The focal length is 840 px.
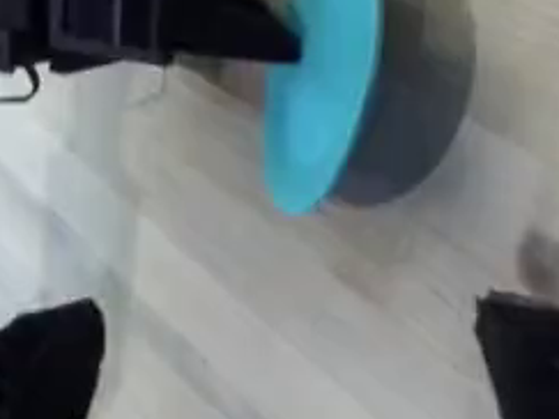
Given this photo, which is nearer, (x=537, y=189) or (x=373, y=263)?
(x=537, y=189)

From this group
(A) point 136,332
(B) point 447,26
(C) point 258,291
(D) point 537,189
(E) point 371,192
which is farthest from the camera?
(A) point 136,332

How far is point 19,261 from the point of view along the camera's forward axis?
599 millimetres

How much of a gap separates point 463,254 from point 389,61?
0.09 metres

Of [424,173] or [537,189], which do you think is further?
[424,173]

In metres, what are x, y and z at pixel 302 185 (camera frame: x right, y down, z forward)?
(0.010, -0.010, 0.350)

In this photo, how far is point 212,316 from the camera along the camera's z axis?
44.6 cm

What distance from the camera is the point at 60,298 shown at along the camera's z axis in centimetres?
56.0

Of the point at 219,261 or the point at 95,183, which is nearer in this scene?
the point at 219,261

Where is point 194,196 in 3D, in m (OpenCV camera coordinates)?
(-0.045, -0.006, 0.451)

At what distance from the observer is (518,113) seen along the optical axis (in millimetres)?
312

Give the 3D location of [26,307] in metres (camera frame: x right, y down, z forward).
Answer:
(-0.180, 0.070, 0.596)

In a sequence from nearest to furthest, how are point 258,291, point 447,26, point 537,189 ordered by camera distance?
point 537,189, point 447,26, point 258,291

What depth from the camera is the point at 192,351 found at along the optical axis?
1.514ft

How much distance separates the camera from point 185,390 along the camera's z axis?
1.540 feet

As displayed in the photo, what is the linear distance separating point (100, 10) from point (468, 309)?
7.52 inches

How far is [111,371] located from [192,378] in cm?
8.1

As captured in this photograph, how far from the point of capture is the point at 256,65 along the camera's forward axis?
1.346 feet

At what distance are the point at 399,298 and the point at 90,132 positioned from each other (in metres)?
0.25

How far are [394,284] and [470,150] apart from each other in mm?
67

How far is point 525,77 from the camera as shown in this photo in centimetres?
30.9

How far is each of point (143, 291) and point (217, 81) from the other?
136 mm

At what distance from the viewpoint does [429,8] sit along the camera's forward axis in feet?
1.11
